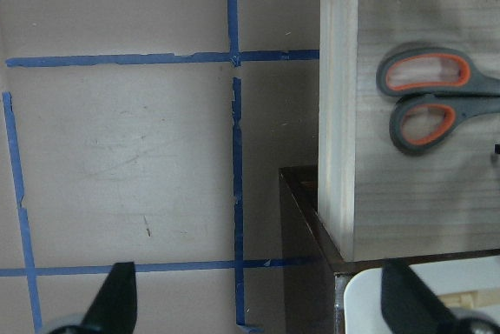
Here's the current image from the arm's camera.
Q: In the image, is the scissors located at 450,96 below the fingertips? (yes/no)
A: No
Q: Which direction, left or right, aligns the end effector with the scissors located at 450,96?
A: Right
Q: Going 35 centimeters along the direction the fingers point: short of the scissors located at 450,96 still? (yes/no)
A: No
